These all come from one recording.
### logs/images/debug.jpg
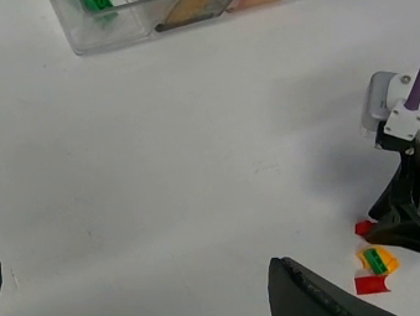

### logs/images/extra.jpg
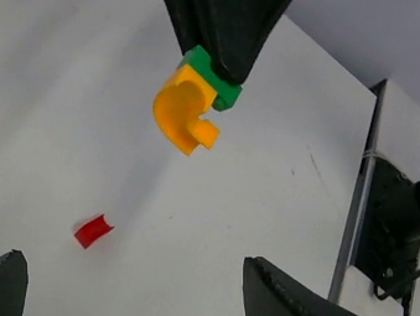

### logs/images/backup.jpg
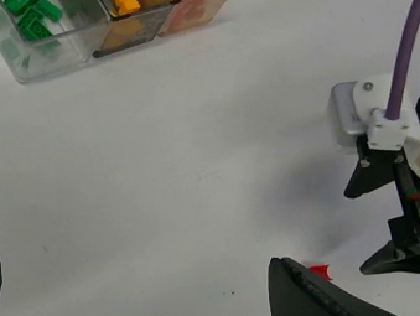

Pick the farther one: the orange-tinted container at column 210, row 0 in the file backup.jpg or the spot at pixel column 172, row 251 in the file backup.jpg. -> orange-tinted container at column 210, row 0 in the file backup.jpg
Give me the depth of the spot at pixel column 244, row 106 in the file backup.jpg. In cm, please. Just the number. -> 53.6
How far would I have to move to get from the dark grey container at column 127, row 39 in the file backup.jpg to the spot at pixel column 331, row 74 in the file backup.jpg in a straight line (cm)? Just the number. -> 26.9
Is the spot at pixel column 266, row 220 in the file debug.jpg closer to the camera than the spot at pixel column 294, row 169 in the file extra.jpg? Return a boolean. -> true
